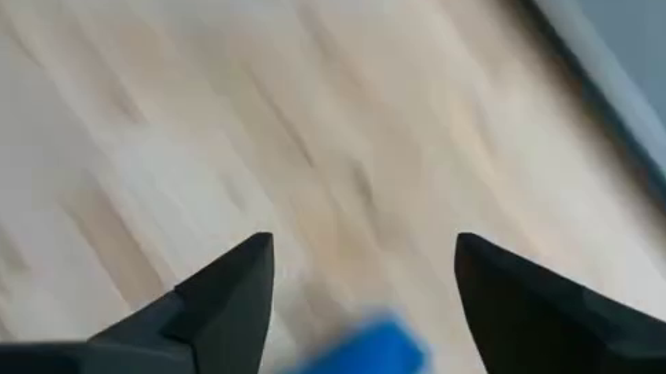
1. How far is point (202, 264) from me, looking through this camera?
Roughly 34.5 cm.
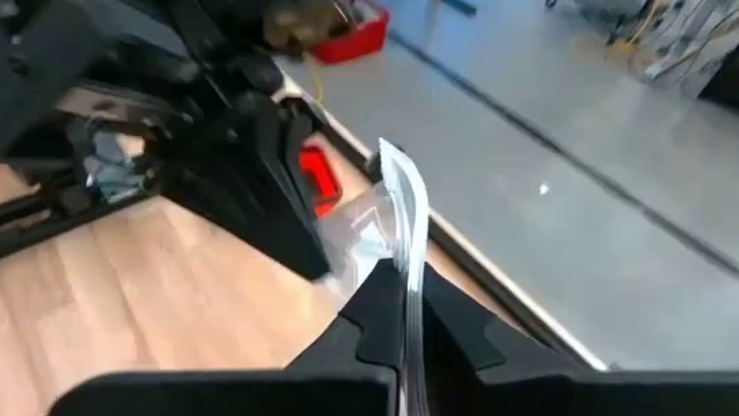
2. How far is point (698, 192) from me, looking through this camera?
Roughly 209.7 cm.
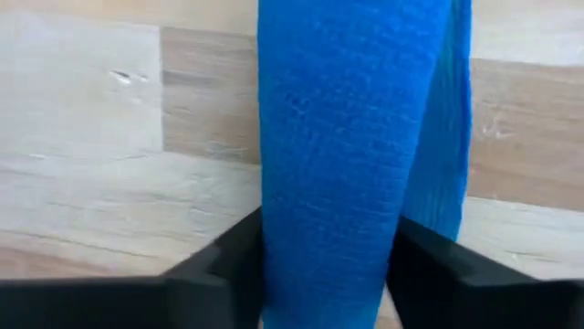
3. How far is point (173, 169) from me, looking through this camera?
Roughly 11.4 cm.
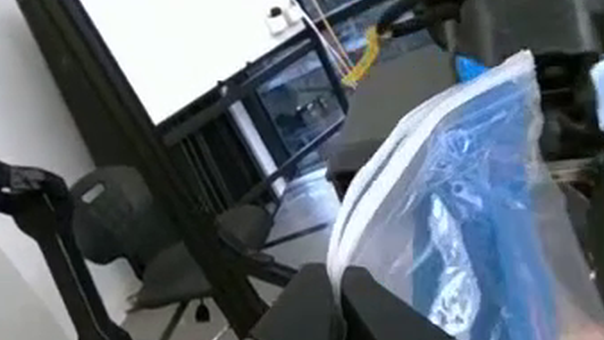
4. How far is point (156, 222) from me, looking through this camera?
Roughly 204.5 cm.
